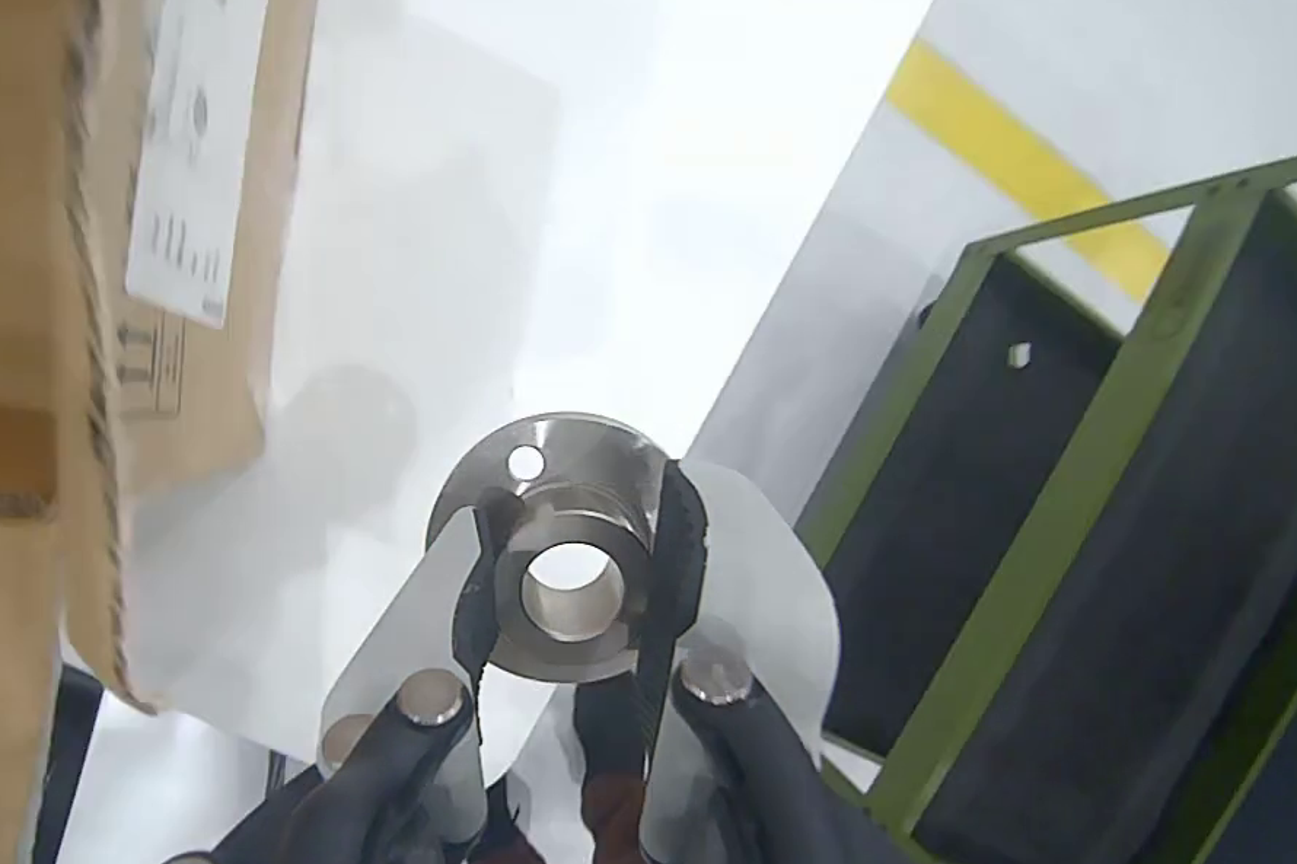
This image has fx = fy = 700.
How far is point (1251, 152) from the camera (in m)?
1.035
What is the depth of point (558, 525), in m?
0.129
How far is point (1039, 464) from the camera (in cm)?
91.3
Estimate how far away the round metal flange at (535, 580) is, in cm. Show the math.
True span ≈ 5.2 cm
Endpoints: (523, 675), (557, 415)
Span in pixels = √((557 − 523)² + (675 − 415)²) = 262 px
Depth = focal length × true span ÷ span in pixels = 700 × 5.2 ÷ 262 = 13.9 cm
